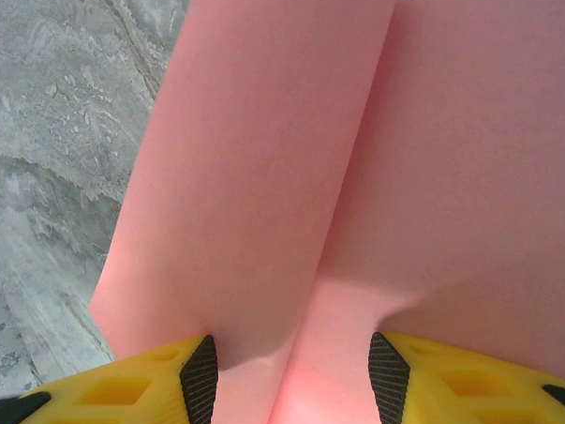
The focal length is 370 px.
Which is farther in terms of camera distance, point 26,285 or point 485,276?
point 26,285

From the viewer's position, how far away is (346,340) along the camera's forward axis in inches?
3.72

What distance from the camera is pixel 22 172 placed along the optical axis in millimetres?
259

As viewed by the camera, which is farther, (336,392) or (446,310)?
(336,392)

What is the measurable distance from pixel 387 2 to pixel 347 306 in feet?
0.220

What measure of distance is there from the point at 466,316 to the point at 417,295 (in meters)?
0.010

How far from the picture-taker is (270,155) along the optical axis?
3.52 inches

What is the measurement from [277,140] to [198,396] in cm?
6.0

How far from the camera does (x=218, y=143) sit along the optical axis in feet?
0.317

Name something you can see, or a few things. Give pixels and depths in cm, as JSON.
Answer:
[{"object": "paper", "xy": [299, 155], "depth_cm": 8.6}]

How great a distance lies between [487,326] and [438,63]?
5.1cm

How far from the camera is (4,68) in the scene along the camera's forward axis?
212 mm

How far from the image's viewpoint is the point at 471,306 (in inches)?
2.83

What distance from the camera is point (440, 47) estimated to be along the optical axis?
6.1cm

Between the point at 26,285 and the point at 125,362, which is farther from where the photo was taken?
the point at 26,285

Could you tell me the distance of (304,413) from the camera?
0.112 m

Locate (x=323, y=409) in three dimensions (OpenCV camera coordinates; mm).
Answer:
(12, 58, 107)

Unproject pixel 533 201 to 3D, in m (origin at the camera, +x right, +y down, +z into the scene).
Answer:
(0.042, -0.002, 0.060)
